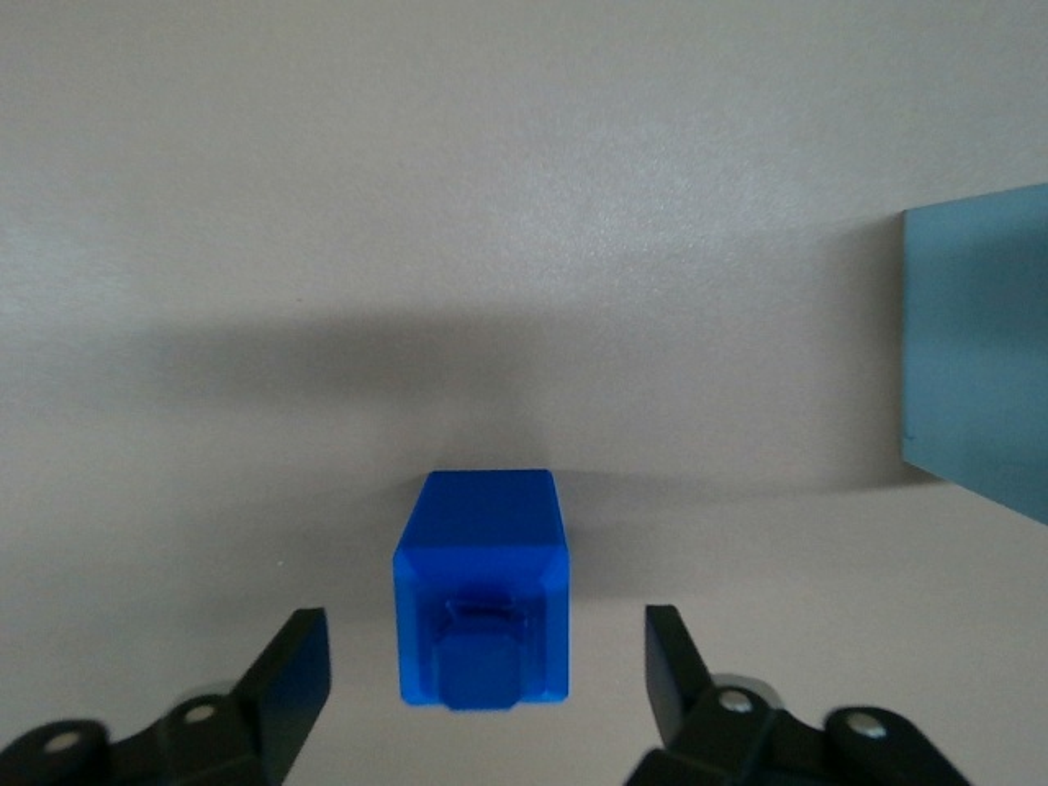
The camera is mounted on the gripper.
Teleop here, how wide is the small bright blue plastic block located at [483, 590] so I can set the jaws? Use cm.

about 4.5 cm

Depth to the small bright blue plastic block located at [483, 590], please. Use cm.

about 16.2 cm

